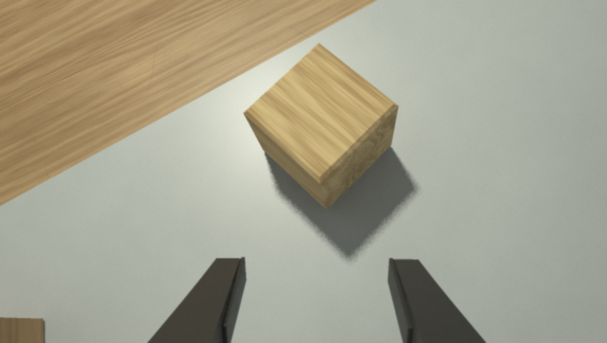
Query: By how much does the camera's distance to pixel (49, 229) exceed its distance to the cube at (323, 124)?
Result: 1.6 inches
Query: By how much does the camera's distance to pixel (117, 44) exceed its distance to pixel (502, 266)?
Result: 2.2 inches
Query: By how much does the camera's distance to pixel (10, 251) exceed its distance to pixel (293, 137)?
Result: 1.5 inches
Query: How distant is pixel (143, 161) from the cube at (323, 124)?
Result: 3.5 inches
